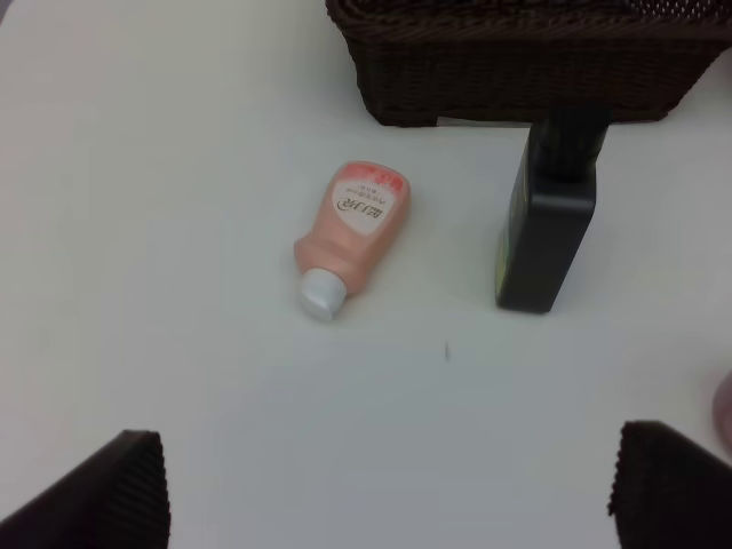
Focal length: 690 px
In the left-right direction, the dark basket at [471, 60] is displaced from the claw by 6.6 cm to the right.
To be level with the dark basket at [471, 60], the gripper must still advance 38.6 cm.
